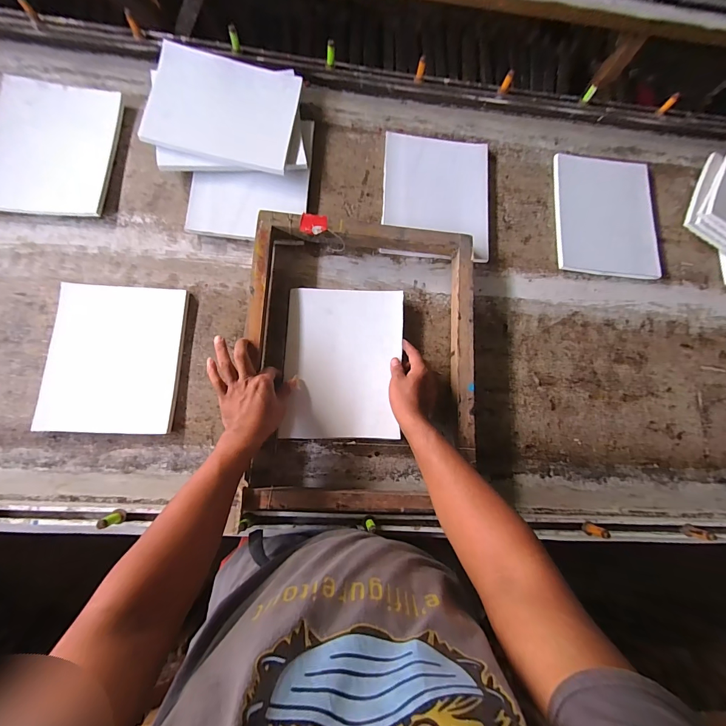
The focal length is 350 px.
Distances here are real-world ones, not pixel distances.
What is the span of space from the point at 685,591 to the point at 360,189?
1.65m

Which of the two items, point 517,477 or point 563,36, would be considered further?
point 563,36

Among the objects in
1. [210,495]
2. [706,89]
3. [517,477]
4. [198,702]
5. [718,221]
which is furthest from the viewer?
[706,89]

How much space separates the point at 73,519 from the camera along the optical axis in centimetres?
51.8

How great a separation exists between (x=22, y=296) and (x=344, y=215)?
575 millimetres

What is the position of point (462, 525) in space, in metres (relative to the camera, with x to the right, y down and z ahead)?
(0.123, 0.202, 0.431)

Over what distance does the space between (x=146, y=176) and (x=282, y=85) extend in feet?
1.02

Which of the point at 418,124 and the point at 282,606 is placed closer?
the point at 282,606

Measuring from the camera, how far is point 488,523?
1.332 ft

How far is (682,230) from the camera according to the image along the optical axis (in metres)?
0.73

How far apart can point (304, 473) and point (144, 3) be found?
1.25 metres

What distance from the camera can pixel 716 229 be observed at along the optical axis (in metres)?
0.70

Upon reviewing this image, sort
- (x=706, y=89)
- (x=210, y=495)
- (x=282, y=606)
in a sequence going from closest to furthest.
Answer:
(x=282, y=606) → (x=210, y=495) → (x=706, y=89)

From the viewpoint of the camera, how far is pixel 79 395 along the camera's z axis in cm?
56.4

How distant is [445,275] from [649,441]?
0.50 m

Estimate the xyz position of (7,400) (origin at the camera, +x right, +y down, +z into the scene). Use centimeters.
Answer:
(-56.7, 6.0, 55.3)

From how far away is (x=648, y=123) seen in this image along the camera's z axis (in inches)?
29.19

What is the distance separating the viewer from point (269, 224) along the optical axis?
0.61m

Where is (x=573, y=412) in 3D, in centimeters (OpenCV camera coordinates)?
(40.0, 9.4, 65.8)

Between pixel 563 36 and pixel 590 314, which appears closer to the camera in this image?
pixel 590 314

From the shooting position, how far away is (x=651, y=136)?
753 millimetres

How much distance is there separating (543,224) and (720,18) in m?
0.74

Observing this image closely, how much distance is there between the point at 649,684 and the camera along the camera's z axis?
0.814 ft
